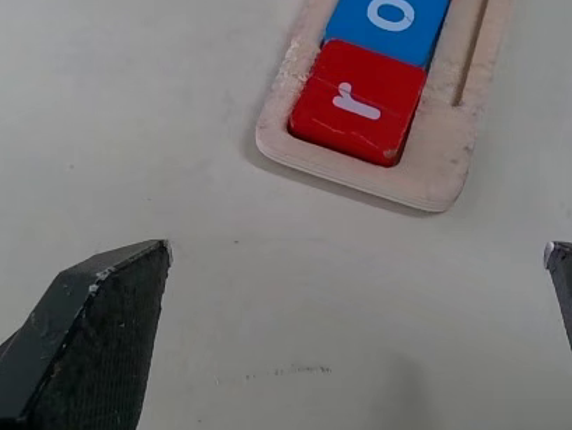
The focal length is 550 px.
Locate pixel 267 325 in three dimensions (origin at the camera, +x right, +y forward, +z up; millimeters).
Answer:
(-4, 137, -27)

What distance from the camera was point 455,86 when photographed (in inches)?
6.29

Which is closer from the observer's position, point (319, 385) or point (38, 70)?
point (319, 385)

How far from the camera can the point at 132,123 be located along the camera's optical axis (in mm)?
160

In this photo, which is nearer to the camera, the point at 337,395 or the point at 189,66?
the point at 337,395

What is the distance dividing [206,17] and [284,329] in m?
0.102

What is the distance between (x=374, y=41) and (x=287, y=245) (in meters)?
0.066

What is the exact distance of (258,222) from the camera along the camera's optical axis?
5.83 inches

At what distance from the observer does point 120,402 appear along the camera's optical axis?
78 millimetres

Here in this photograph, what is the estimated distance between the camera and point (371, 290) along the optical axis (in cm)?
14.0

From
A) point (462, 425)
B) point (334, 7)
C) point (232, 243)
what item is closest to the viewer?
point (462, 425)

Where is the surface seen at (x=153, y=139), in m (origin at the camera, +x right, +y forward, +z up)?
(-0.037, 0.158, 0.021)

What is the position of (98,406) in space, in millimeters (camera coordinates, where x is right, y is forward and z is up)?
(-24, 71, -25)

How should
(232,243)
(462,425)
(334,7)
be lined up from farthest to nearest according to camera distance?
(334,7), (232,243), (462,425)

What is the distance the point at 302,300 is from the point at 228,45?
0.083 m

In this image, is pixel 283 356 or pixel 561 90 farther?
pixel 561 90

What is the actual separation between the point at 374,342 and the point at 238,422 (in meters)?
0.037

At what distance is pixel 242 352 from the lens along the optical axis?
0.439 ft

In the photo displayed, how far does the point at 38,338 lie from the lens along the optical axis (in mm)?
66

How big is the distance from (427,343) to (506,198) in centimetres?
4.7

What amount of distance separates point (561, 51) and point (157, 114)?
0.410 ft

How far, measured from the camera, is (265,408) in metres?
0.128

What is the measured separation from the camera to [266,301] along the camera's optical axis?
13.9 centimetres
